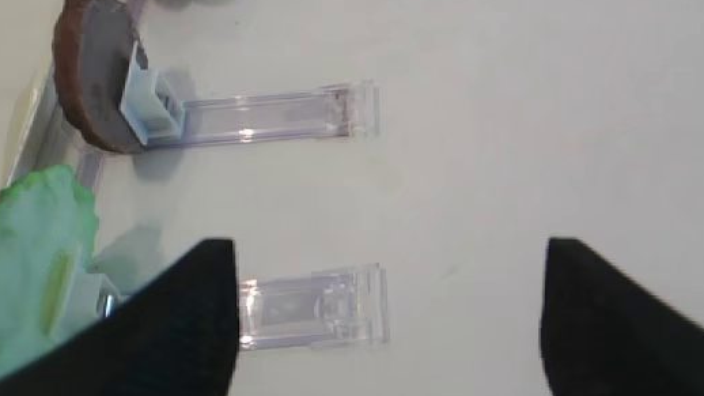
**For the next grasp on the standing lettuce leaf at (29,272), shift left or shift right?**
left

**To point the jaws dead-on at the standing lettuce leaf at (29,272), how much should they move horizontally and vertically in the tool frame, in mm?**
145 to the left, then 79 down

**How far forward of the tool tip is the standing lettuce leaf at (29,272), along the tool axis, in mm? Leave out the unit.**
128

